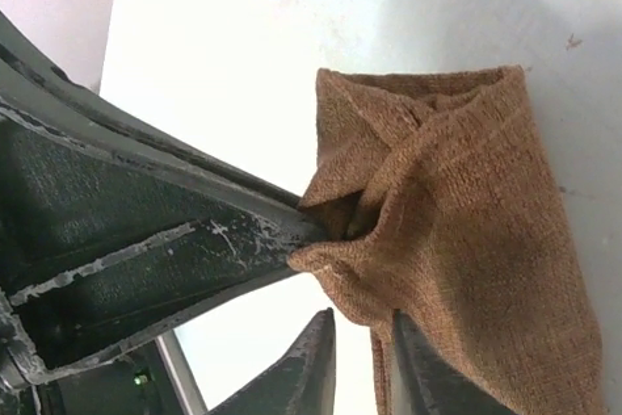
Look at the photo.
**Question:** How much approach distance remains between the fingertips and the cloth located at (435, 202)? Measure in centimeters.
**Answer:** 1 cm

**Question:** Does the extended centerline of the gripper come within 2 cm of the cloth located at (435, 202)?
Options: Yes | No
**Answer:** No

